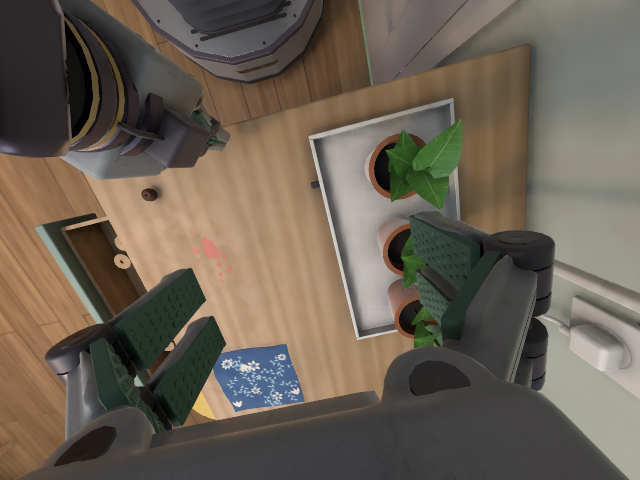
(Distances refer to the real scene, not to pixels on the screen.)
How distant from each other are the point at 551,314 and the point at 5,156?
6.106ft

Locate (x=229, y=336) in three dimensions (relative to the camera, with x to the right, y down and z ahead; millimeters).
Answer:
(-156, 167, 408)

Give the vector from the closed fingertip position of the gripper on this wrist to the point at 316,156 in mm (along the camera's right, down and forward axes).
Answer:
(1, -130, 174)

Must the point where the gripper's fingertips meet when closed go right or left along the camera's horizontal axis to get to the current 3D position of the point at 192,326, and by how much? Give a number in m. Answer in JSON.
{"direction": "left", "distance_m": 0.061}

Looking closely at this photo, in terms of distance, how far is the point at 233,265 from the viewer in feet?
1.203

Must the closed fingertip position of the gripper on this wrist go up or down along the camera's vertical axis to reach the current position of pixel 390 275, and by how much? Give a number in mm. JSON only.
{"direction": "down", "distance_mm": 32}

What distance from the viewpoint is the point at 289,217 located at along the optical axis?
1.131 feet

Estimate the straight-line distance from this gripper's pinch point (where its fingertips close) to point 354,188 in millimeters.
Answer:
230

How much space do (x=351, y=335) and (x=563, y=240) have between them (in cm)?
32.7

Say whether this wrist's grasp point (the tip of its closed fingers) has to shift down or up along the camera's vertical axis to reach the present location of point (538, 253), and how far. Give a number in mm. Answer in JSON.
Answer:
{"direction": "up", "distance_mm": 21}

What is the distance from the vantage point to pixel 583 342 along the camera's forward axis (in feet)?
0.906

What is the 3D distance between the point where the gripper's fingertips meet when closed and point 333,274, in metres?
0.251

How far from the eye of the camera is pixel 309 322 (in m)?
0.402

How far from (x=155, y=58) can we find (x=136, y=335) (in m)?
0.135

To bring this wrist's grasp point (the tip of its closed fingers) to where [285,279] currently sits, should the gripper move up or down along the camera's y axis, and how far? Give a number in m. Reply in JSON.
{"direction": "down", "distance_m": 0.039}

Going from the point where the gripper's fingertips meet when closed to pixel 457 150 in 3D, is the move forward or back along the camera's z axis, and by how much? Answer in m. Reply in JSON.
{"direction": "forward", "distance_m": 0.053}

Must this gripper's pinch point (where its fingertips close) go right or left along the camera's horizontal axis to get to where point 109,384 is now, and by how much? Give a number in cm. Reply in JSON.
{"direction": "left", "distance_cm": 4.2}

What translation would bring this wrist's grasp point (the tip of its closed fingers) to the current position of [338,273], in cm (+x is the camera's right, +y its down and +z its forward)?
(3.5, 2.9, 24.8)

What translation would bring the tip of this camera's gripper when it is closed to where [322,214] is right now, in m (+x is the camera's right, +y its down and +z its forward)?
(0.009, -0.061, 0.218)

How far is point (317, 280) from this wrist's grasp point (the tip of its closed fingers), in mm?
254
